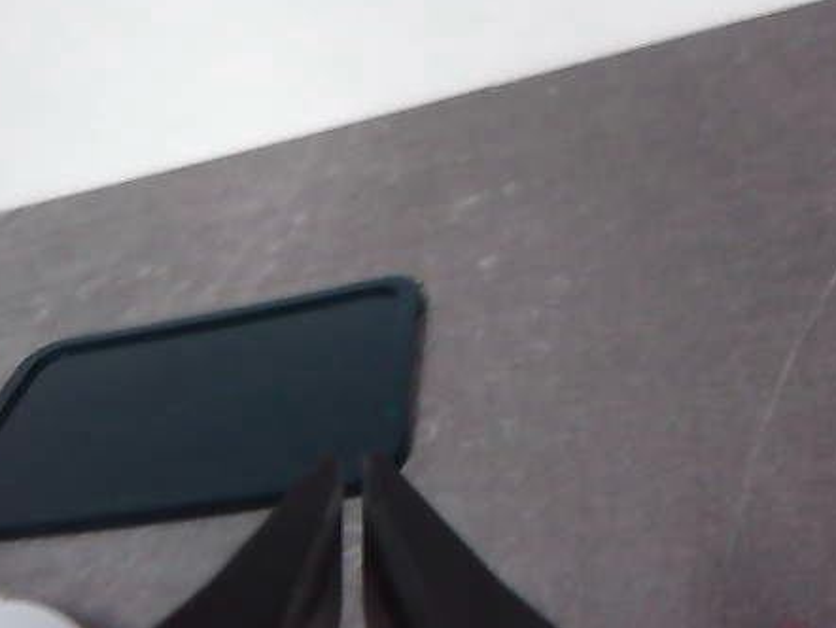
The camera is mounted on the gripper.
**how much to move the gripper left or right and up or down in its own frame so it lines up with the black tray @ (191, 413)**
left 84 mm / down 160 mm

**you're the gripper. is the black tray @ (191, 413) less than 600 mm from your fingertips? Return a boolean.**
true

